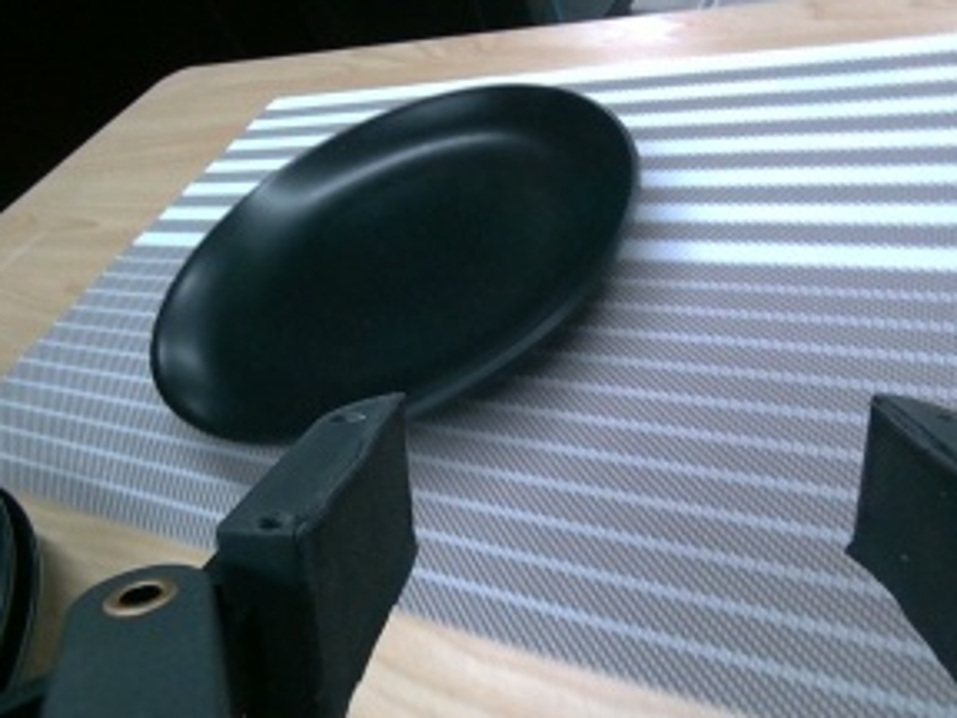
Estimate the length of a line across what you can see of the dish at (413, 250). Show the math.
Actual size ≈ 20.6 cm
Edge pixels: (157, 386), (633, 148)
Apparent size = √((633 - 157)² + (386 - 148)²) = 532 px
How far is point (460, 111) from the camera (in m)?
0.348
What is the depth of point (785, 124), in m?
0.306
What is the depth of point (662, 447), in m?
0.223
